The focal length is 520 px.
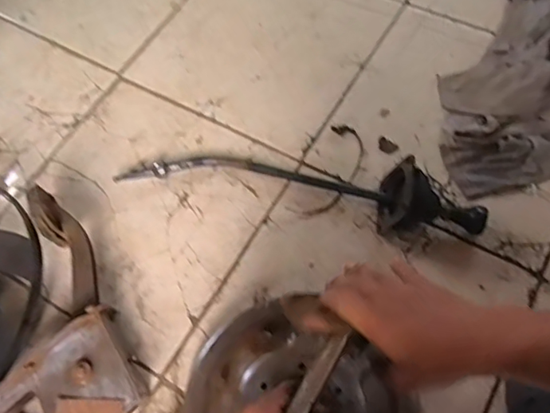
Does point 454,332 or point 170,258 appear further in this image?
point 170,258

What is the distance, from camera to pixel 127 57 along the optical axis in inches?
38.05

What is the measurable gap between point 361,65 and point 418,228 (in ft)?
1.04

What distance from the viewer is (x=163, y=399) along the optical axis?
72.2cm

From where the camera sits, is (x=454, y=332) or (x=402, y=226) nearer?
(x=454, y=332)

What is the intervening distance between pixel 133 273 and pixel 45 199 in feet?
0.56

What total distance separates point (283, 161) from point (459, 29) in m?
0.41

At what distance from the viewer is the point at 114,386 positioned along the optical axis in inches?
26.62

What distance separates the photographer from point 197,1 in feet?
3.29

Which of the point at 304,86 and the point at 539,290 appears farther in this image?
the point at 304,86

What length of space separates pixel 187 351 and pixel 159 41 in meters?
0.58

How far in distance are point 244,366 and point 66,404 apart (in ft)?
0.77

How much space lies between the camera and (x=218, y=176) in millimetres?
857

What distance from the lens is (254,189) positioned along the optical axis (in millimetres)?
845

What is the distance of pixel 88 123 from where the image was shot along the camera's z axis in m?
0.92

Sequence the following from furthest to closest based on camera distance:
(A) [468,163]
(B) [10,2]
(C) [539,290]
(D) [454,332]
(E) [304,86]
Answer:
(B) [10,2]
(E) [304,86]
(A) [468,163]
(C) [539,290]
(D) [454,332]

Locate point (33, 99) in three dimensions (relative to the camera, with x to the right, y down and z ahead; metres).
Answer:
(-0.442, -0.196, 0.943)

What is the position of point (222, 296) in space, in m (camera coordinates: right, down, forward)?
(-0.079, 0.136, 0.777)

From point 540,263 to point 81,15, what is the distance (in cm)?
92.7

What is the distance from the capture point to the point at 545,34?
0.87 metres

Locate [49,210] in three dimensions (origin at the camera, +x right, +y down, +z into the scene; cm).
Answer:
(-32.4, 0.6, 73.9)

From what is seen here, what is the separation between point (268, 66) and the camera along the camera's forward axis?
3.067 ft

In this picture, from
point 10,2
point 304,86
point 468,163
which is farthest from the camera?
point 10,2
